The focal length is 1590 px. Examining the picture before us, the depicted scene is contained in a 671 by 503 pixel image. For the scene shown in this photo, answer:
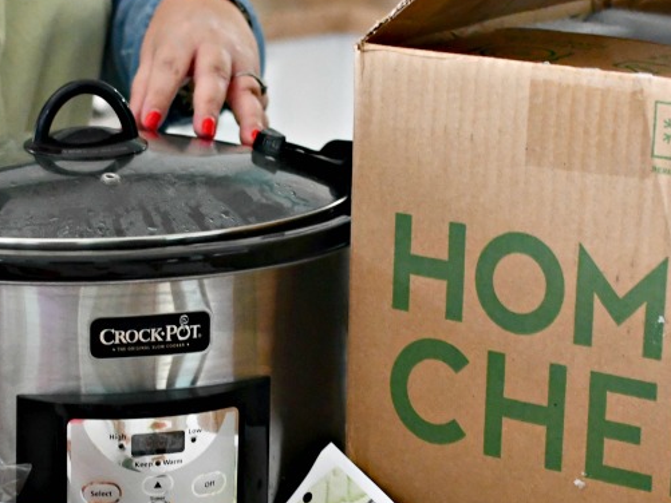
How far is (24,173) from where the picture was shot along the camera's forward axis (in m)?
0.90

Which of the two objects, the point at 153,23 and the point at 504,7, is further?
the point at 153,23

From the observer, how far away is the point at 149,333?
821 mm

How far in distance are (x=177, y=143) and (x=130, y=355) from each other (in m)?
0.21

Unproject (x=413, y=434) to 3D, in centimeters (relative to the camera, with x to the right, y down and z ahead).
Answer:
(4, 10, 88)

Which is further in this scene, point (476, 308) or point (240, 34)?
point (240, 34)

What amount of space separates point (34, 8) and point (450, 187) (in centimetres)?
54

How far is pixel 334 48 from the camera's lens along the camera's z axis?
2.61m

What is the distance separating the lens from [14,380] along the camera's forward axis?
32.2 inches

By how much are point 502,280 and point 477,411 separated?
0.07 metres

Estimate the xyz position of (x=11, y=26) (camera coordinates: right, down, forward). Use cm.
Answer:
(-26, -18, 125)

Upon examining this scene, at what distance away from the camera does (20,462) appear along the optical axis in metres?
0.83

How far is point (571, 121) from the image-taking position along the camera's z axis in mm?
795

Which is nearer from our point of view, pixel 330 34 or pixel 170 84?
pixel 170 84

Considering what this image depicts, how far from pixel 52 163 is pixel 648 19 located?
0.39 m

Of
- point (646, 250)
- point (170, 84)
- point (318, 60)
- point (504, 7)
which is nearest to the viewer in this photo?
point (646, 250)

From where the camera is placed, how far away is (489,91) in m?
0.81

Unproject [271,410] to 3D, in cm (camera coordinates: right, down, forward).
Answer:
(-4, 9, 88)

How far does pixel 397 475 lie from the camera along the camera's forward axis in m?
0.89

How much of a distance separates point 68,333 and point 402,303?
0.18 metres

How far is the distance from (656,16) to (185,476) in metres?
0.43

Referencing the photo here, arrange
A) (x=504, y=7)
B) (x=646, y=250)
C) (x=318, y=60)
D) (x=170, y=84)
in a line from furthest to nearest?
(x=318, y=60)
(x=170, y=84)
(x=504, y=7)
(x=646, y=250)

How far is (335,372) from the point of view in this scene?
3.00 feet
